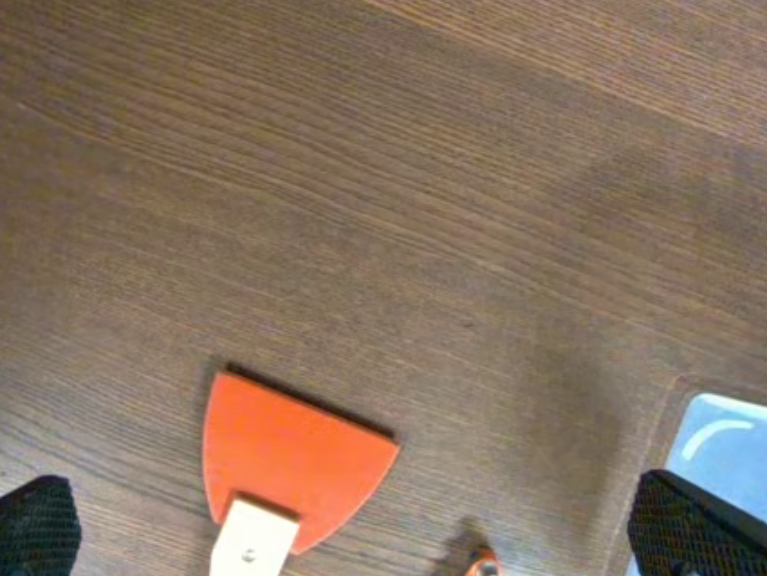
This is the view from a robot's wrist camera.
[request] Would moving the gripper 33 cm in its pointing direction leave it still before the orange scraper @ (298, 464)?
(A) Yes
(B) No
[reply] (B) No
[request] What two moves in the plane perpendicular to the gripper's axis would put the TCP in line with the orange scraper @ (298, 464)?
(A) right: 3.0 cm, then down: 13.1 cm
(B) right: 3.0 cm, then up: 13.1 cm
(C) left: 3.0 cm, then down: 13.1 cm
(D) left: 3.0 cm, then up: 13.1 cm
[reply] (C) left: 3.0 cm, then down: 13.1 cm
